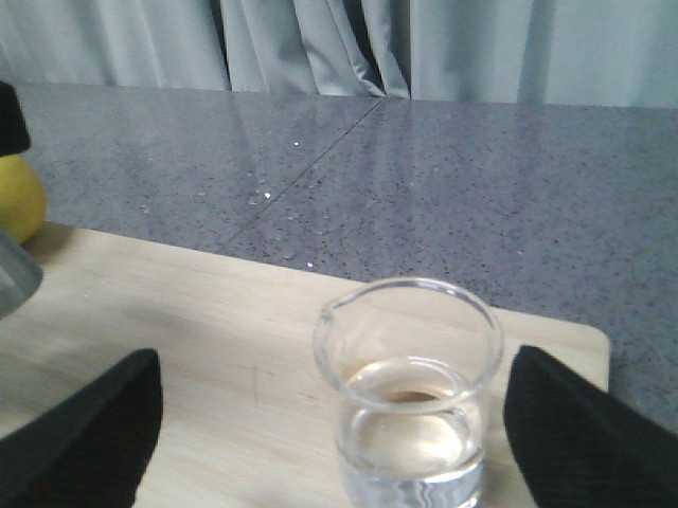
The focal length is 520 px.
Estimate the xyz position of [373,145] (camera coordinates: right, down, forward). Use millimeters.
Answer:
(26, -84, 445)

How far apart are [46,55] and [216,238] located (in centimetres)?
56.9

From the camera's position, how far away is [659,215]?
311 millimetres

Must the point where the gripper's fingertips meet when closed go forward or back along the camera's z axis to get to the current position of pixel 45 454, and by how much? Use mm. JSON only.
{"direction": "back", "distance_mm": 43}

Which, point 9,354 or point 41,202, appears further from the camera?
point 41,202

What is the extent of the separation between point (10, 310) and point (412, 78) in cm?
44.6

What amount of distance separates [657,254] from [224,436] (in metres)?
0.238

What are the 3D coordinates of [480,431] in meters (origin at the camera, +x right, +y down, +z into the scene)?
(0.045, 0.061, 0.170)

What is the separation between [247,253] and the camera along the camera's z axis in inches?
12.51

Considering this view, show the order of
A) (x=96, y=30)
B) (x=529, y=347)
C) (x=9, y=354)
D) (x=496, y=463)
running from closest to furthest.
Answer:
(x=529, y=347) < (x=496, y=463) < (x=9, y=354) < (x=96, y=30)

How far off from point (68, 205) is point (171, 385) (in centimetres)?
25.1

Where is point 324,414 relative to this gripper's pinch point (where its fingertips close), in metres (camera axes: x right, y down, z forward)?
(-0.007, 0.030, 0.070)

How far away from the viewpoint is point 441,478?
153 millimetres

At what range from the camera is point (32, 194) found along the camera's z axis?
30.0 cm

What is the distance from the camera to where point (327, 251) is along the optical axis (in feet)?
1.017

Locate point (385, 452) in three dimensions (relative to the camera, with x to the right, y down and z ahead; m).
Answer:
(0.013, 0.063, 0.157)

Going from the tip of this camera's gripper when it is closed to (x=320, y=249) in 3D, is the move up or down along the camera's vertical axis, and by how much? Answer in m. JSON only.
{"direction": "up", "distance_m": 0.028}

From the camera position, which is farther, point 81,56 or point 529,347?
point 81,56

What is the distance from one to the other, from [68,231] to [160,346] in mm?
142

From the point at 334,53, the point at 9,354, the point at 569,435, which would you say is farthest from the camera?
the point at 334,53

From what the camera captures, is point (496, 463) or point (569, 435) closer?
point (569, 435)

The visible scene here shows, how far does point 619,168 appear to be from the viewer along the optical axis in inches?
14.42

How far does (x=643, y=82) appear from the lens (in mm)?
451

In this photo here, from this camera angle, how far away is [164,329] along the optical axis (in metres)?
0.236

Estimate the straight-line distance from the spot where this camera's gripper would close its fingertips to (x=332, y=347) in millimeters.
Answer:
38

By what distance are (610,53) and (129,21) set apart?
1.782 feet

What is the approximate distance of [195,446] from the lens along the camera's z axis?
0.181 meters
